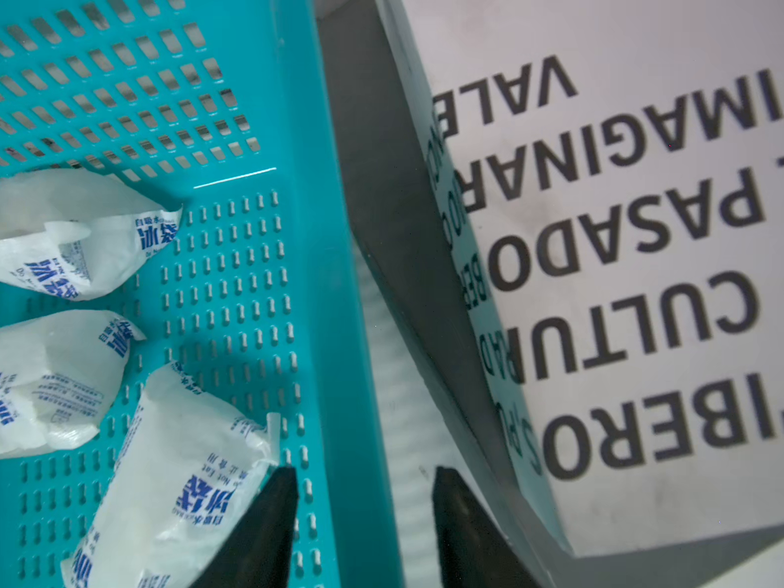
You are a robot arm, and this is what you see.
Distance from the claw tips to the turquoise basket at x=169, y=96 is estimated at 17.4 centimetres.
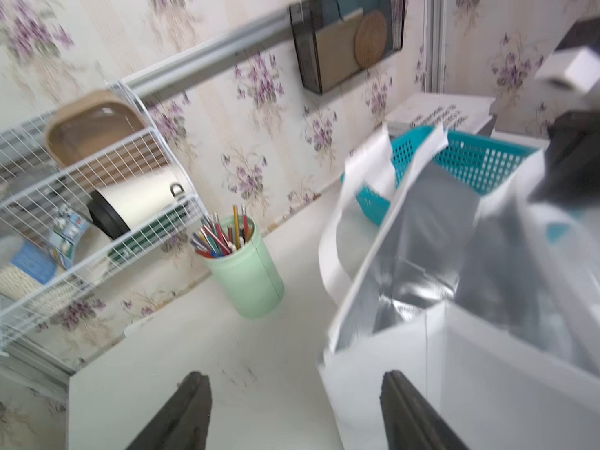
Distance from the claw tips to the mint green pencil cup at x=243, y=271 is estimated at 36.3 centimetres.
